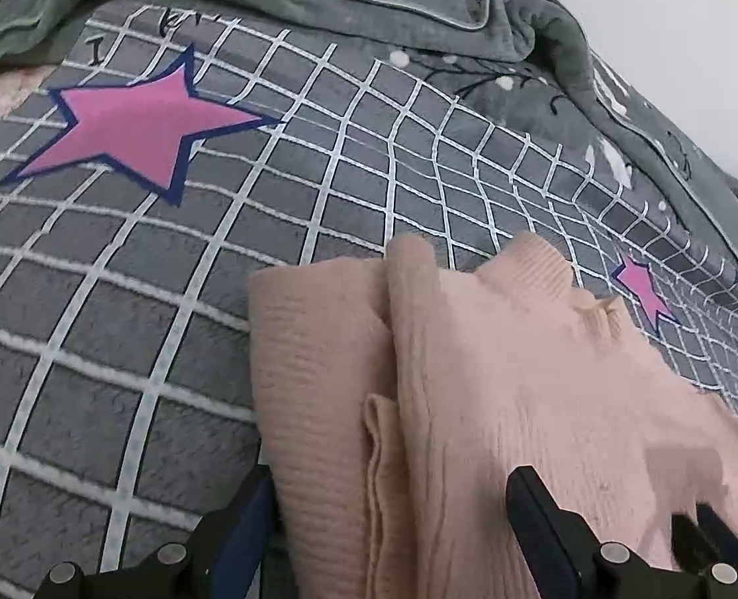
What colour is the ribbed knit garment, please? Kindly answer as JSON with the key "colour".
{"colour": "pale pink"}
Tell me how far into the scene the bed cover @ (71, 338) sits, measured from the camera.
around 114 millimeters
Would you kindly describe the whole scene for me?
A pale pink ribbed knit garment lies on grey fabric with a white grid pattern and pink stars edged in dark blue. Behind it is a bunched-up grey blanket with light and dark markings, and a pale wall shows at the top right. Dark gripper fingers are visible along the bottom edge.
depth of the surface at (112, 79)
around 234 millimeters
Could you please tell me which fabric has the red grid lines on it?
The grid lines are white, on grey fabric.
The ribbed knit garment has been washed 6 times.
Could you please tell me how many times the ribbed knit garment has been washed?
6 times
